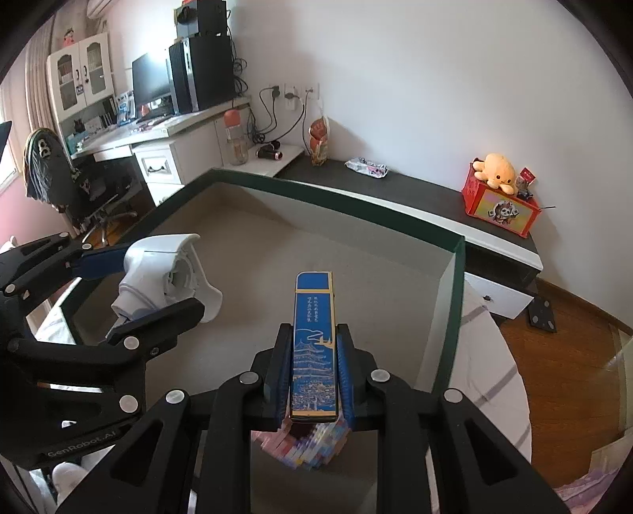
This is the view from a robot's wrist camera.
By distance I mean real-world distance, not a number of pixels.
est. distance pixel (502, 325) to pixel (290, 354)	50.7 inches
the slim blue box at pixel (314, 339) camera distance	4.2 inches
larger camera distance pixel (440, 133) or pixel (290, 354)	pixel (440, 133)
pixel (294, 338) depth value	4.2 inches
